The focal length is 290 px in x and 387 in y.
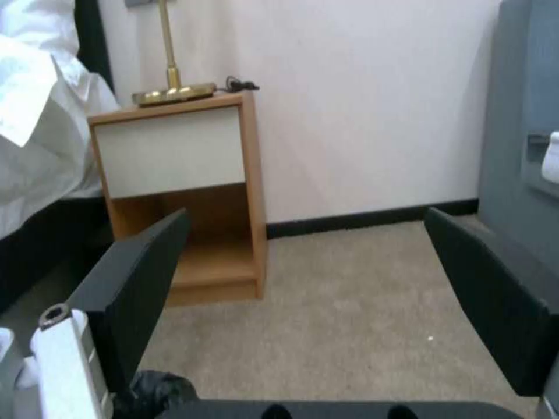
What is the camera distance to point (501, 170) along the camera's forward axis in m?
0.93

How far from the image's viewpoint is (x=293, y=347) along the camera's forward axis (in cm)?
67.8

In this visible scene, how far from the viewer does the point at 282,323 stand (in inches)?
29.27

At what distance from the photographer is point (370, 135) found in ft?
3.38

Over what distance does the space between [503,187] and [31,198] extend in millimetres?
1266

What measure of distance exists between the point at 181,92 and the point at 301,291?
0.53 m

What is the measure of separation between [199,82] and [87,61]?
0.34 metres

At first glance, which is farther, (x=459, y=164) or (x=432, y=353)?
(x=459, y=164)

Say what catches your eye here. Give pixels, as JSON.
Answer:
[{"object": "black bag", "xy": [156, 389]}]

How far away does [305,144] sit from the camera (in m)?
1.04

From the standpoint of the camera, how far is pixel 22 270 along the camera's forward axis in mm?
580

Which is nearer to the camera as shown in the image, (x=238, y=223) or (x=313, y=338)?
(x=313, y=338)

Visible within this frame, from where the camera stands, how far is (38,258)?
2.023ft

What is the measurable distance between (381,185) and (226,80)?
2.090ft

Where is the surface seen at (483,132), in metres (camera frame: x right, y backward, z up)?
(0.737, -1.026, 0.215)

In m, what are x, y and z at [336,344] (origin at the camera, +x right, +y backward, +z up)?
(0.130, -0.667, -0.235)

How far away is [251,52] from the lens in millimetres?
961

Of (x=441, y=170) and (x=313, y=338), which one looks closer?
(x=313, y=338)
